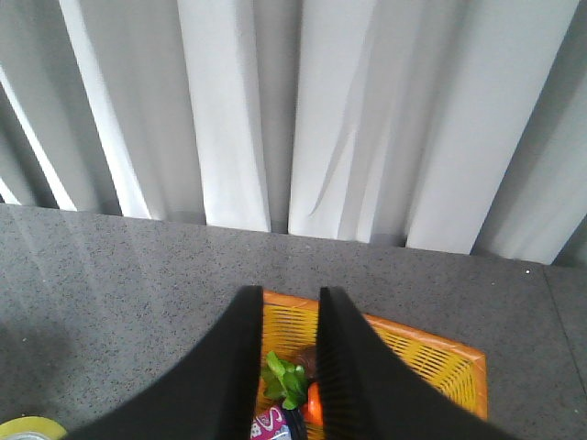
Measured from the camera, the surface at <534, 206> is 60.7 cm away.
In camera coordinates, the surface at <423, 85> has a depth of 52.2 cm.
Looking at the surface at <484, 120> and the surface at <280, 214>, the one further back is the surface at <280, 214>.
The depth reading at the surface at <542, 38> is 43.1 cm.
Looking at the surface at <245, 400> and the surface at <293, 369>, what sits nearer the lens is the surface at <245, 400>.
